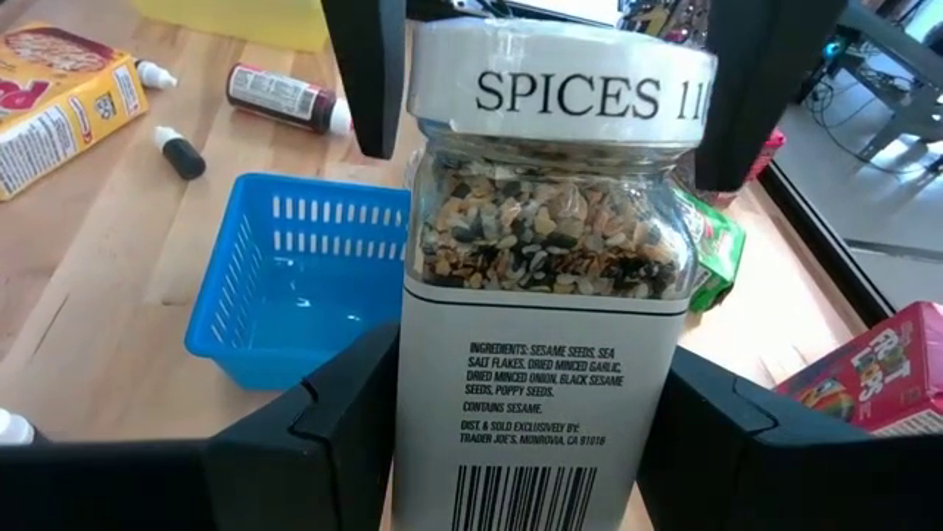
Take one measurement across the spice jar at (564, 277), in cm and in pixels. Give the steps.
True span ≈ 4.2 cm
Opposite edges: (407, 272), (691, 282)
Span in pixels = √((691 - 407)² + (282 - 272)²) = 284 px
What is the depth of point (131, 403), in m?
0.228
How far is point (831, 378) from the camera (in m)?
0.253
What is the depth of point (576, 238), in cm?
6.7
